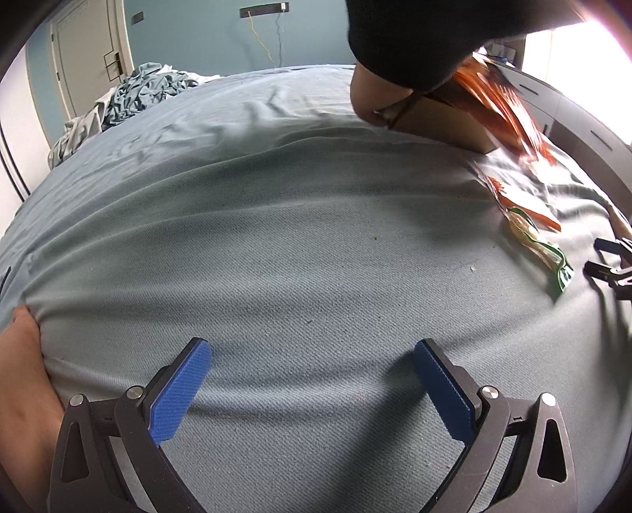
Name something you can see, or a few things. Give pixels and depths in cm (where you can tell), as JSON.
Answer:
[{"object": "box", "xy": [446, 122], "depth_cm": 20.3}, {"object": "white door", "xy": [87, 51]}, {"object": "green pack", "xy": [533, 237]}]

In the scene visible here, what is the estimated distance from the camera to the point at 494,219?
0.527 feet

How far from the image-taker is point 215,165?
0.651 ft

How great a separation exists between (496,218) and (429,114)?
13.1cm

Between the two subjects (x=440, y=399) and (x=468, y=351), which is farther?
(x=468, y=351)

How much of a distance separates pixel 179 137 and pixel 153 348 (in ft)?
0.989

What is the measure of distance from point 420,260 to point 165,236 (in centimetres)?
16.9

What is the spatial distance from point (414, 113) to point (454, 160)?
0.069 meters

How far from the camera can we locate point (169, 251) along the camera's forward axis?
0.140 metres

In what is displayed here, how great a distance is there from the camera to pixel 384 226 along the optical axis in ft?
0.494

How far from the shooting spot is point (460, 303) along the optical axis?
0.116 m

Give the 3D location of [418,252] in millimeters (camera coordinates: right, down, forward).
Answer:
(63, -9, 138)

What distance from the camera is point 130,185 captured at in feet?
0.633

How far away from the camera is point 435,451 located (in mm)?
72

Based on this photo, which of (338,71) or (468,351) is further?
(338,71)

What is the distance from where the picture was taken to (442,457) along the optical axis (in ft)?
0.229

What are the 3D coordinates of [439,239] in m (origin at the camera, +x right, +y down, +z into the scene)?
(0.083, -0.019, 0.145)

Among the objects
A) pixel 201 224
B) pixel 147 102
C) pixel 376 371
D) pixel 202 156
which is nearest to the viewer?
pixel 376 371
